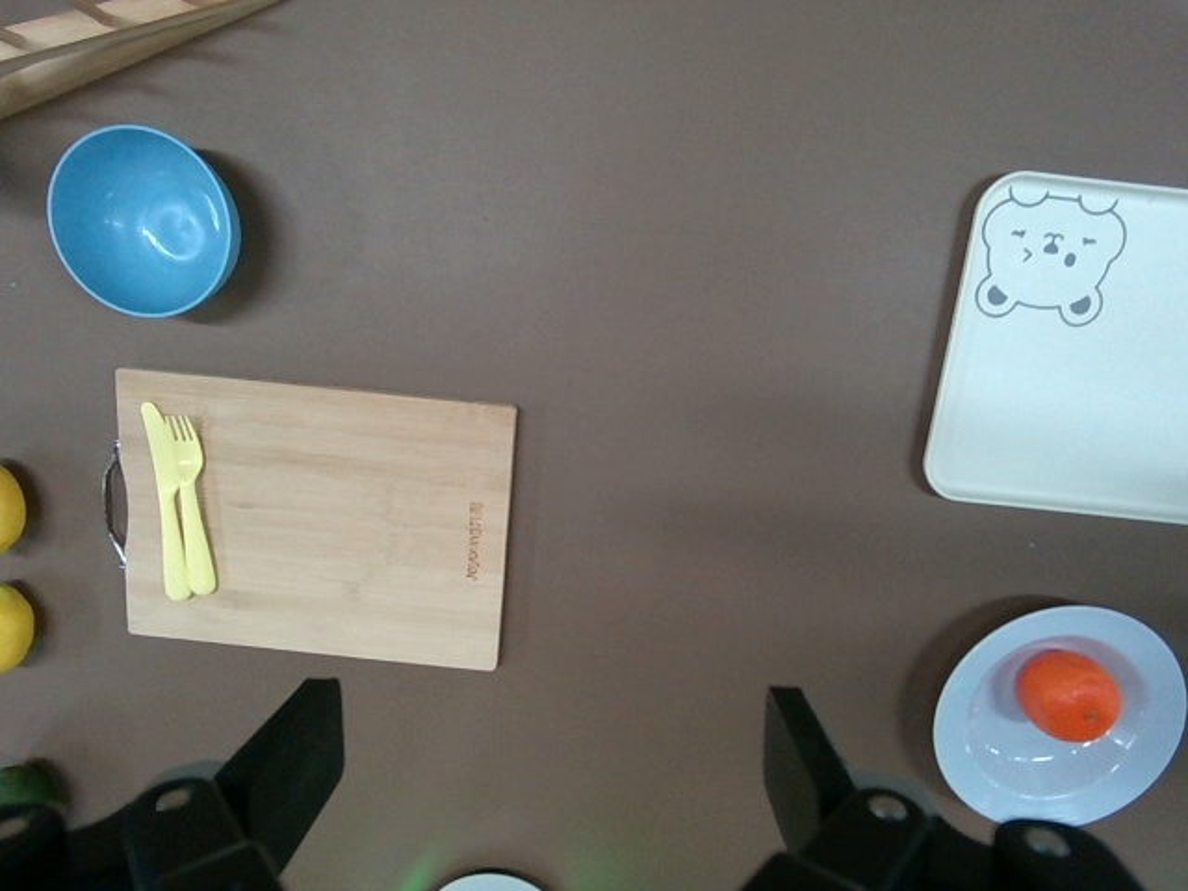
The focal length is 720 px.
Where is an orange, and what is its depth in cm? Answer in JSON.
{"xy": [1066, 691], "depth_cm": 59.9}
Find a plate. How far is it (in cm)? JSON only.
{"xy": [973, 741], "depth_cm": 65.8}
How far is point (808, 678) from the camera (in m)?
0.656
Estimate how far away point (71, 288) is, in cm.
58.2
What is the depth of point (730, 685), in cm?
65.6
